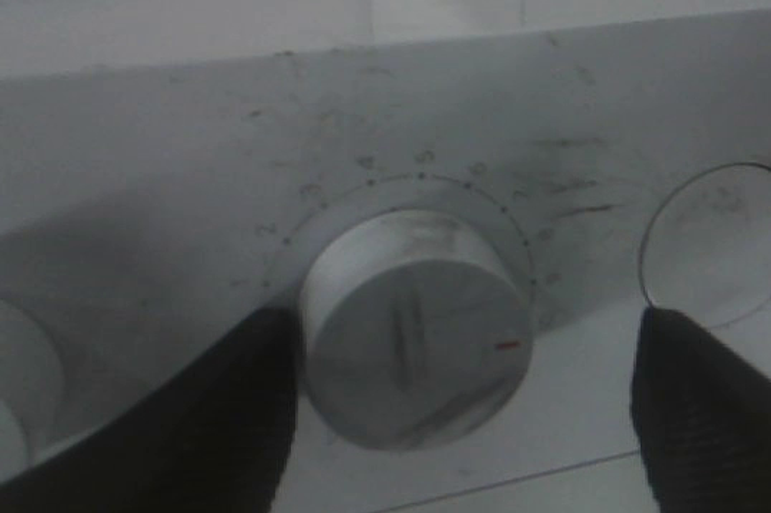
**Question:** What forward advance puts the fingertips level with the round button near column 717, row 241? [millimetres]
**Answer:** 22

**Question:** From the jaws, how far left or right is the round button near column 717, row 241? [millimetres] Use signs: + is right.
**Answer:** 50

